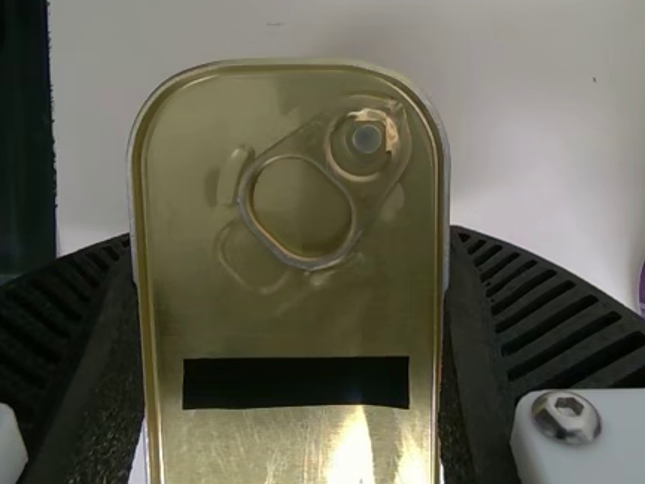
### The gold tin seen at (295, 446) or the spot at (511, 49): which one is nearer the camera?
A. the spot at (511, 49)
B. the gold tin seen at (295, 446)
B

